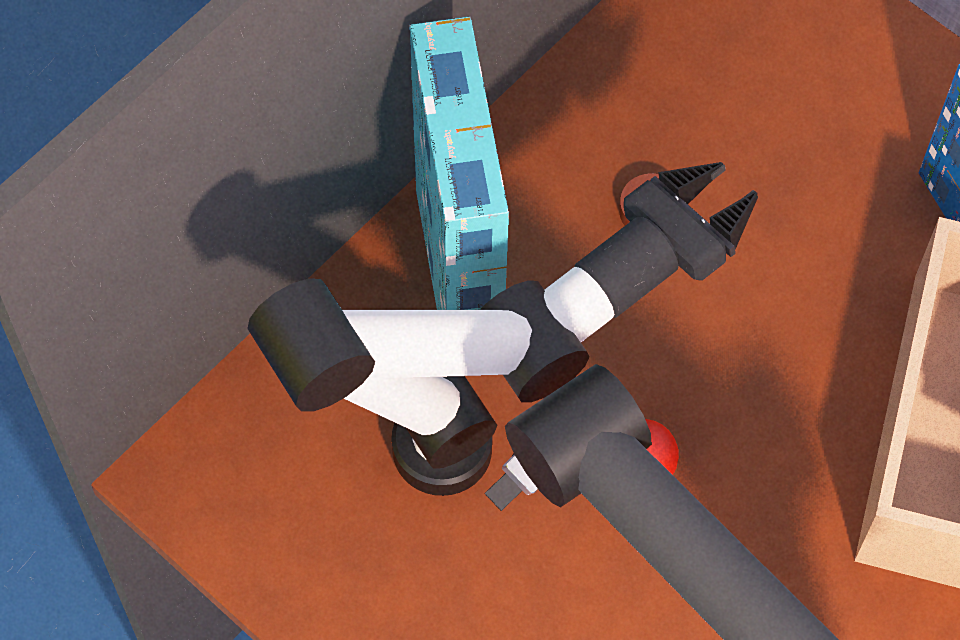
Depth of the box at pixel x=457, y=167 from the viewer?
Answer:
That's 1.91 metres.
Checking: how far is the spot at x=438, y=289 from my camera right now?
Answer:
Depth: 2.11 metres.
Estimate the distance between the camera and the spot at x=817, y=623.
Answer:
Its depth is about 1.62 metres.
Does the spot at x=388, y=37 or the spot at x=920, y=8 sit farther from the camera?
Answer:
the spot at x=920, y=8
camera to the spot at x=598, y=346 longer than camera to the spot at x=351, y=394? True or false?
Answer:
True
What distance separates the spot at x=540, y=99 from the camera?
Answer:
Its depth is about 2.28 metres.
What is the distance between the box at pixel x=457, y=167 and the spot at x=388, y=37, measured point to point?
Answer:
0.15 metres
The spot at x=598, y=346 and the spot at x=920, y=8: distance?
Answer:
I get 0.57 metres.
